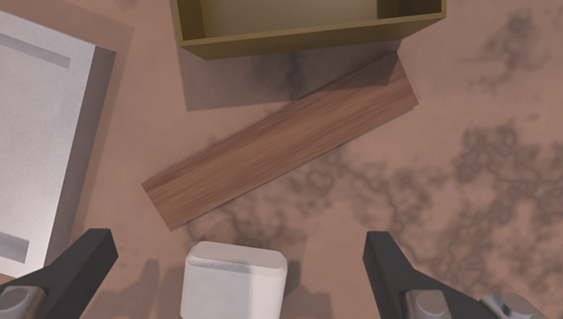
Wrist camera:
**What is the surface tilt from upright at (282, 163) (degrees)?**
90°

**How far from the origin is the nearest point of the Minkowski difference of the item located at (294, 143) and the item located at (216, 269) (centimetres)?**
1.1 centimetres

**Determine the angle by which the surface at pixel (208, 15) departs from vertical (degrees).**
90°

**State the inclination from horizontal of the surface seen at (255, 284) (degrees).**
0°

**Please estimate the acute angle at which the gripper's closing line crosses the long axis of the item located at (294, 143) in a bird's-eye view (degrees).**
28°

